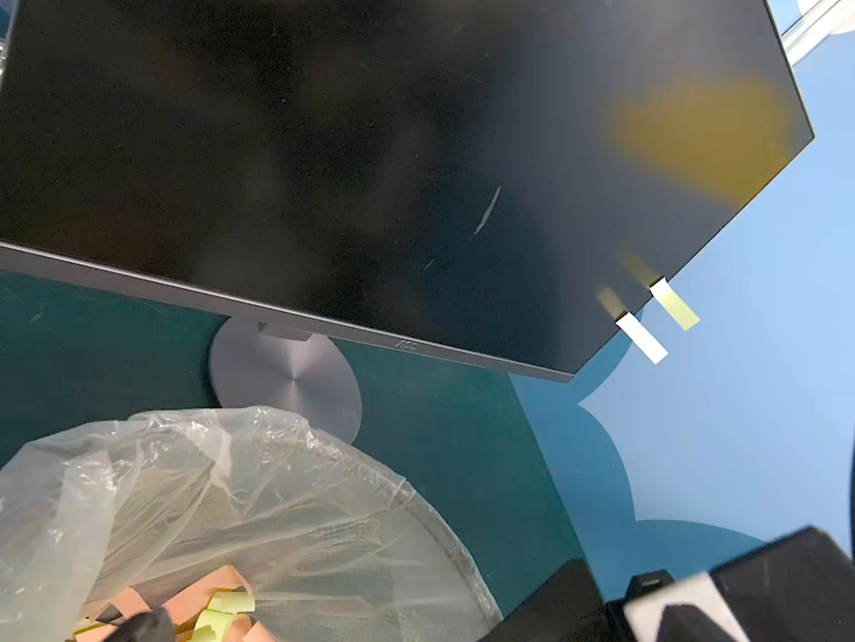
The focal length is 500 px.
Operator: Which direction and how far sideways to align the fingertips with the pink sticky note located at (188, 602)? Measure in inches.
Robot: 5.0in to the left.
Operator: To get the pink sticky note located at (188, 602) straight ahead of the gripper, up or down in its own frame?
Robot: Down.
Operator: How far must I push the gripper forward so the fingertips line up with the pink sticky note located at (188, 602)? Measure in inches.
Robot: ~4.8in.
